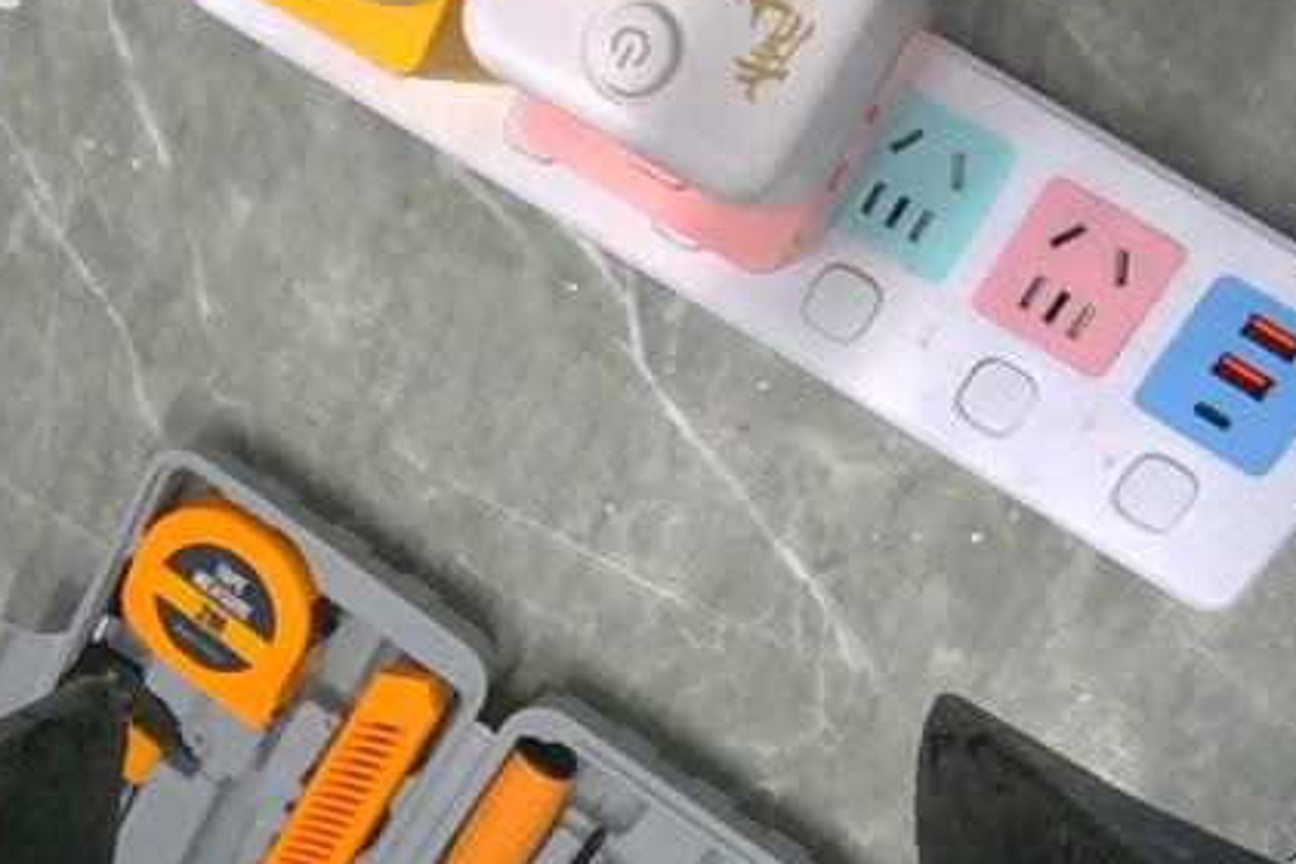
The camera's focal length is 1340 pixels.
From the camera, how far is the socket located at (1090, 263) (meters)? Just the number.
0.29

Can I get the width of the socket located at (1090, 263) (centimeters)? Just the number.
3

